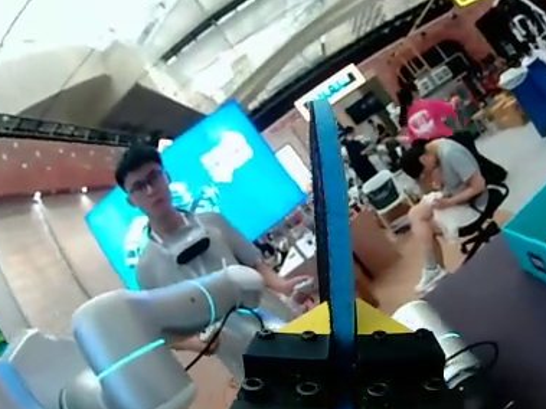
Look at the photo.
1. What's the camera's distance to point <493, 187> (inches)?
64.2 in
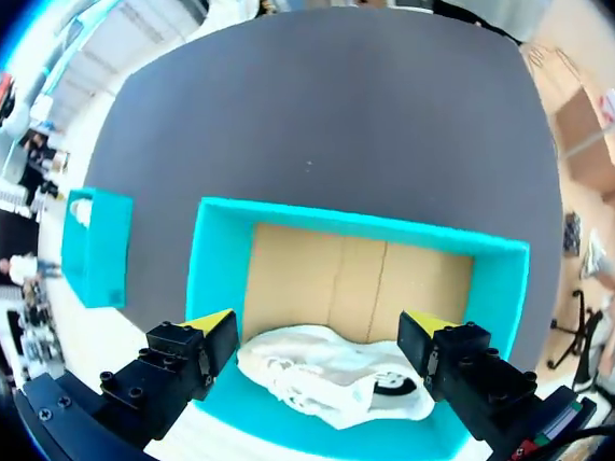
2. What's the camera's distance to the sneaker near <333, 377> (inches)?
8.8 in
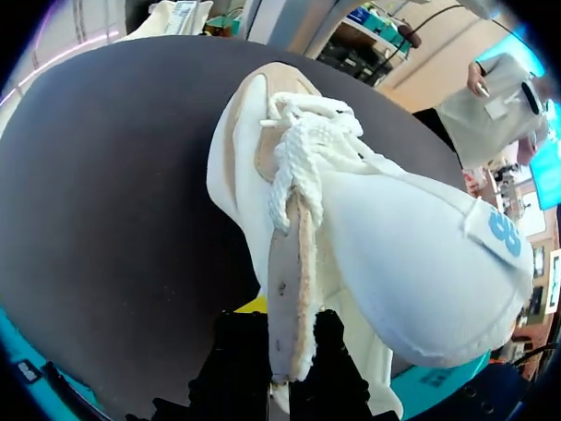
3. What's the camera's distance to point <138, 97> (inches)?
7.6 in
